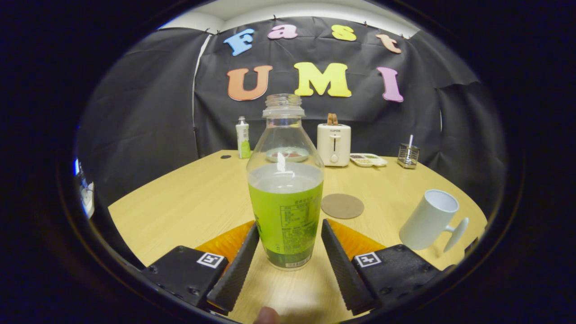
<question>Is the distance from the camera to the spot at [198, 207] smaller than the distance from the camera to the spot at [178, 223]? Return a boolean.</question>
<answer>false</answer>
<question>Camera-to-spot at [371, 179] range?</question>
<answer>The range from the camera to the spot at [371, 179] is 40.5 centimeters.</answer>
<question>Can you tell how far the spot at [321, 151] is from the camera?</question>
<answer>The camera sees the spot at [321, 151] at a depth of 52.8 centimeters.</answer>
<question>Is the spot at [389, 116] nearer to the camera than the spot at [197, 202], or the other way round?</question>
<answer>Between the spot at [389, 116] and the spot at [197, 202], the nearer to the camera turns out to be the spot at [197, 202].</answer>
